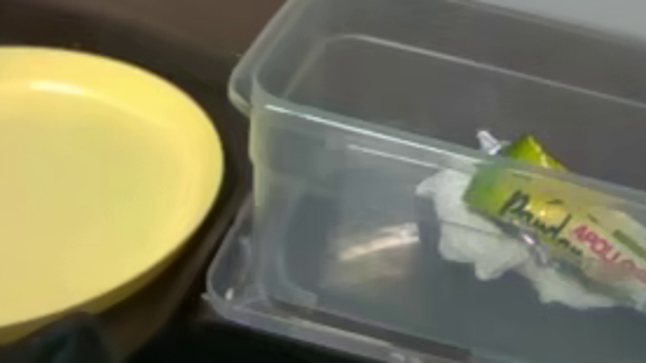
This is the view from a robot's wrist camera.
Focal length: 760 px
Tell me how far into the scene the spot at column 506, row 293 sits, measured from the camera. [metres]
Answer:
0.323
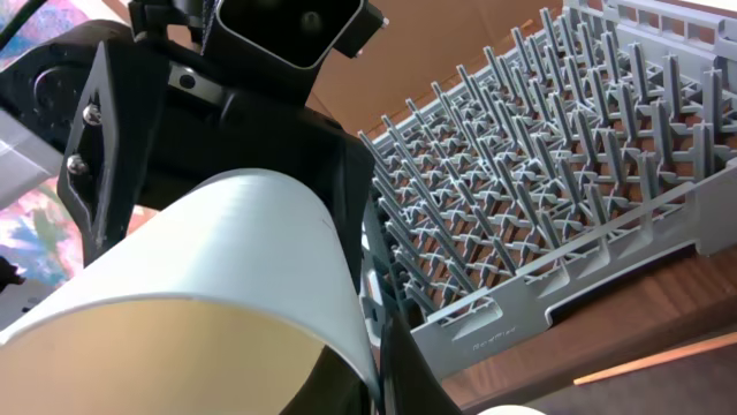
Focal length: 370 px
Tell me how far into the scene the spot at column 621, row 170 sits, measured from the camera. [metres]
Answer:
0.439
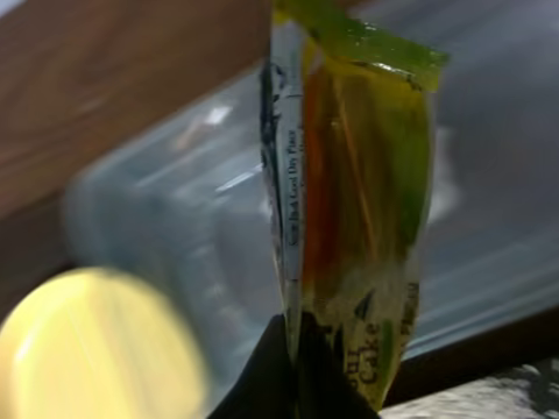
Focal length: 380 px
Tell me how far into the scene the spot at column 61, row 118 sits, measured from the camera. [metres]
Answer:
0.323
